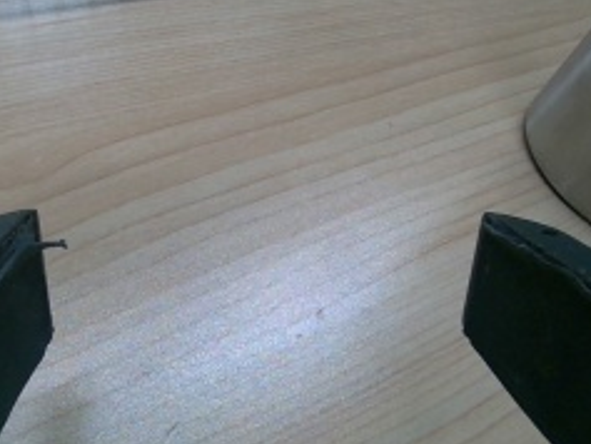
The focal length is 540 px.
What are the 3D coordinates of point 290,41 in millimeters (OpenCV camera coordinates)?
(-3, -69, 212)

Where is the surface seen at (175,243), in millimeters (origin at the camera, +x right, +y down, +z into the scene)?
(-33, 6, 146)

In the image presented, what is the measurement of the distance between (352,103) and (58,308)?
12.4 cm

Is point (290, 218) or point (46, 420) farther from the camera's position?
point (290, 218)

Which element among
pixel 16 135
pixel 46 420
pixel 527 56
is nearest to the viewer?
pixel 46 420

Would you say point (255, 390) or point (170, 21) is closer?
point (255, 390)

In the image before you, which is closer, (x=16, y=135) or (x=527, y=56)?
(x=16, y=135)

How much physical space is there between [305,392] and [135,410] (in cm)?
4.1

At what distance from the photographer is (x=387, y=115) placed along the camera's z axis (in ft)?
0.656

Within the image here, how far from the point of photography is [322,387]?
5.25 inches

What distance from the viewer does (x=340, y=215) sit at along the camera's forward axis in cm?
16.7

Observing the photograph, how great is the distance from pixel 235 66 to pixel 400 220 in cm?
8.1

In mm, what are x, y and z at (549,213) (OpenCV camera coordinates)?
(83, -3, 191)

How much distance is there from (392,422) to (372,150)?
3.58 inches

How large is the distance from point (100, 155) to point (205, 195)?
34mm

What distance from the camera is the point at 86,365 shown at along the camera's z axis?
0.121 m

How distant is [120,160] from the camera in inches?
6.22

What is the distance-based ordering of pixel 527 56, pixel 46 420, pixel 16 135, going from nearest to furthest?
1. pixel 46 420
2. pixel 16 135
3. pixel 527 56

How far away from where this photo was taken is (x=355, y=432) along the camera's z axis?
0.422 feet

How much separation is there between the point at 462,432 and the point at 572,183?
0.324 feet

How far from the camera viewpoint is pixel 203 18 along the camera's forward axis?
0.208m

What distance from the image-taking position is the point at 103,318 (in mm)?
129

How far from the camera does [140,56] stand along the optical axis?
0.187 metres
